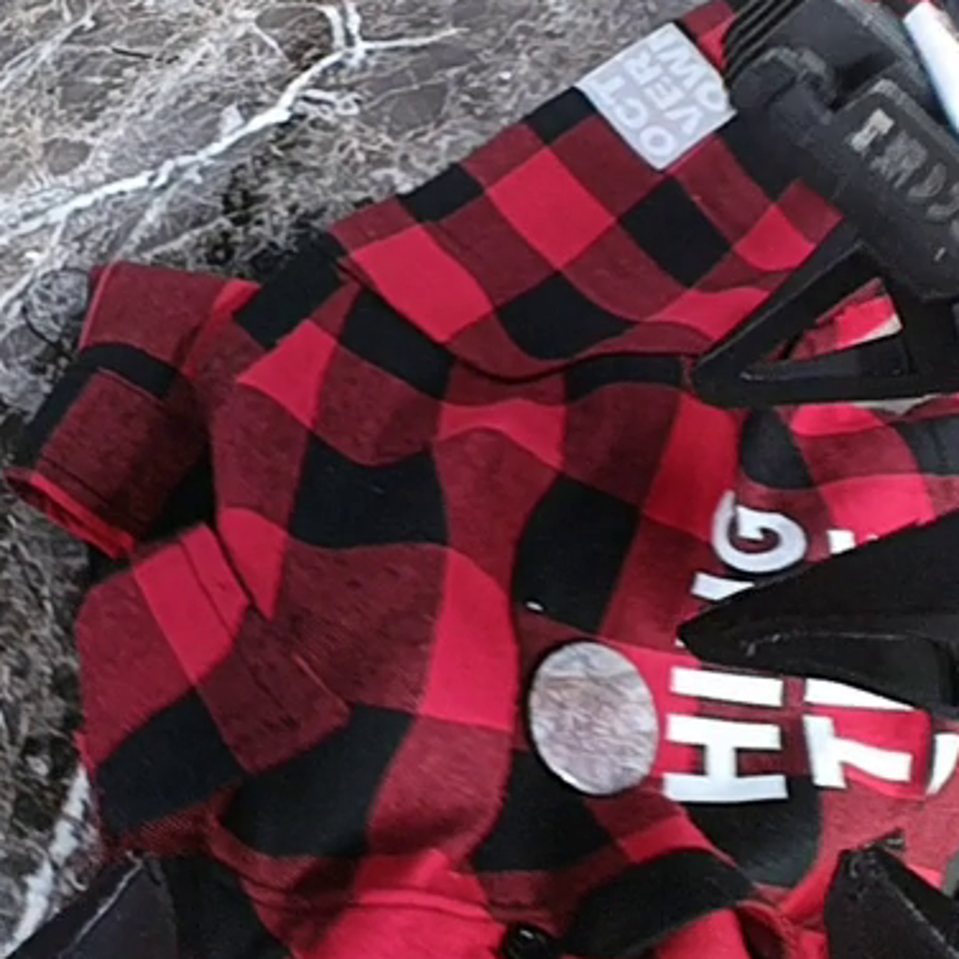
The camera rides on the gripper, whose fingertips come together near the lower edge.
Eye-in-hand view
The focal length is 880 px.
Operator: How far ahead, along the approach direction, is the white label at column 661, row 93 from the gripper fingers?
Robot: 12.2 inches.
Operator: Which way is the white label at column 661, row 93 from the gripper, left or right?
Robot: Right.
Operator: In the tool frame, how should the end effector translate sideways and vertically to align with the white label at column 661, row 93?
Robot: Right 3.1 inches, then up 3.5 inches.
